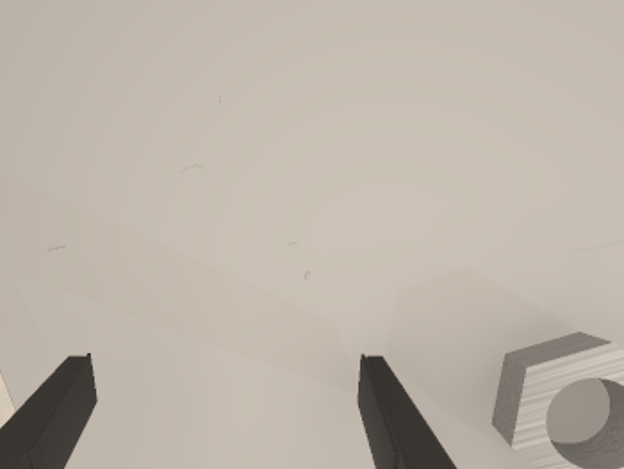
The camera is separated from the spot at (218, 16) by 14.5 cm.
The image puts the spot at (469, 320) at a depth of 13.5 cm.
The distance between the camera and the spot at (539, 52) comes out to 13.8 cm.
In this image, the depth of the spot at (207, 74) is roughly 14.5 cm.
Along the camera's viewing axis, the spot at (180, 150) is 14.4 cm out.
